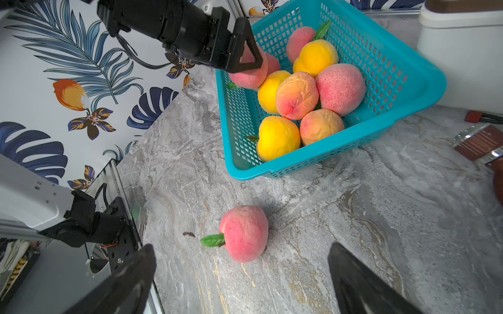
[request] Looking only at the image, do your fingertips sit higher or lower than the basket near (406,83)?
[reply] lower
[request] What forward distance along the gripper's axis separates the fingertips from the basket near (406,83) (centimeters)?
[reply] 17
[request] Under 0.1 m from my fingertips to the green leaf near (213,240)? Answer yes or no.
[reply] no
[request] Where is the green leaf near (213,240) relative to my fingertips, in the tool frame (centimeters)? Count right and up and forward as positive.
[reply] (-4, -13, 11)
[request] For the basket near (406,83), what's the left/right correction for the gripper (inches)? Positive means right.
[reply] 8
